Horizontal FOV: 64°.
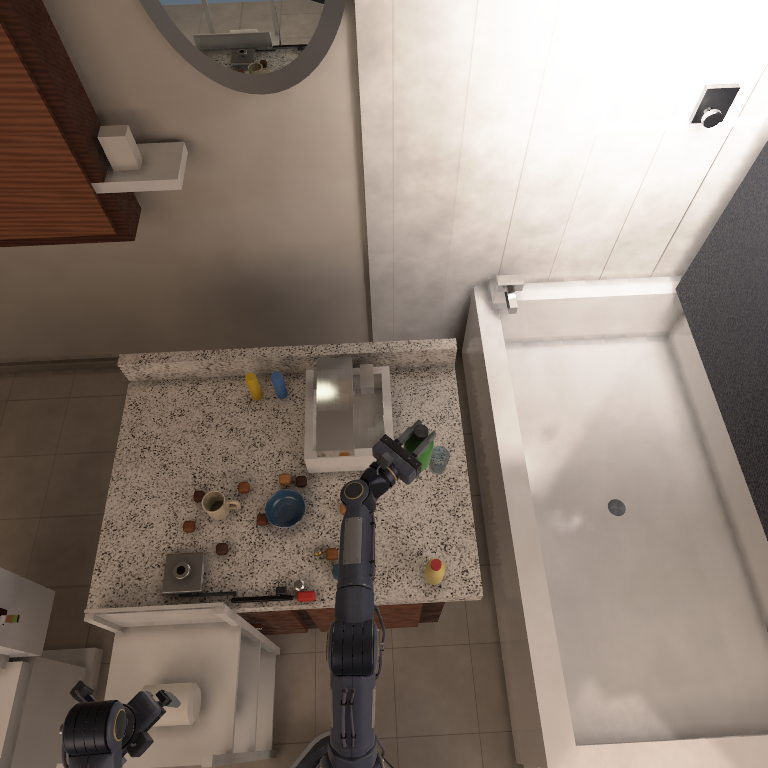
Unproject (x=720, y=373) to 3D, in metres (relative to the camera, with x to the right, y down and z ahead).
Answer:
(1.235, -0.039, 2.247)

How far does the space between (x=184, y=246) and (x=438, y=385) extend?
1153mm

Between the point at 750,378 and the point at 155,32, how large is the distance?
2.12 m

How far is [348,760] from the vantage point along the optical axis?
117.4 cm

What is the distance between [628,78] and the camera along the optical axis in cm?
181.3

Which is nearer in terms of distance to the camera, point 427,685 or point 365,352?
point 365,352

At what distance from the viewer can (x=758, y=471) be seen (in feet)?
6.72

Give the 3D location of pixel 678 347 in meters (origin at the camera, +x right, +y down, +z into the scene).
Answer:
(1.323, -0.164, 2.751)

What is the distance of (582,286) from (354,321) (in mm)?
1018

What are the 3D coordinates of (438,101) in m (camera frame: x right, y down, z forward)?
(0.165, -0.853, 1.849)

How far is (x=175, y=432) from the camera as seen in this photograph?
1.93m

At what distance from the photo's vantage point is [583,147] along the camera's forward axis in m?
2.02

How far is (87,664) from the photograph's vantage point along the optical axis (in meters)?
2.30

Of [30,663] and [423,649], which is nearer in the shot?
[30,663]

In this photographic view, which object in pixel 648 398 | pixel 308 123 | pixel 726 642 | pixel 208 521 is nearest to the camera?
pixel 208 521

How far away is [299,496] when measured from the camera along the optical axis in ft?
5.83

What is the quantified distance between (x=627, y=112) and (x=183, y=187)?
1.48 metres

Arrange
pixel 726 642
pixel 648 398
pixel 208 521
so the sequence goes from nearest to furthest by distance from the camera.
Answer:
1. pixel 208 521
2. pixel 726 642
3. pixel 648 398

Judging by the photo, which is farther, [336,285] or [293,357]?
[336,285]

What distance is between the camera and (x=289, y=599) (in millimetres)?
1657

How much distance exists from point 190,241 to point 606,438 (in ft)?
6.14

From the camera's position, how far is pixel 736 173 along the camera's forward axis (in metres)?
2.15

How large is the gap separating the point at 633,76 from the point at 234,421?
1.59m
